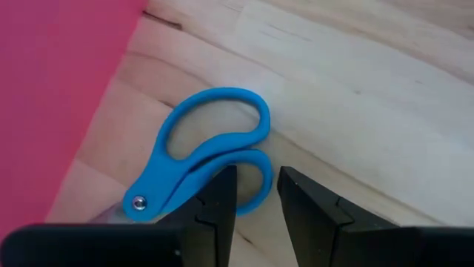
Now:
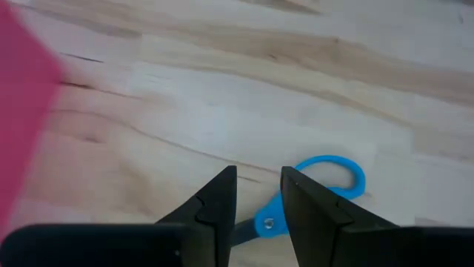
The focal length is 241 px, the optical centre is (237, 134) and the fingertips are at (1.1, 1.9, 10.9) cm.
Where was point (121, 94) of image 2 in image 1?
[220, 46]
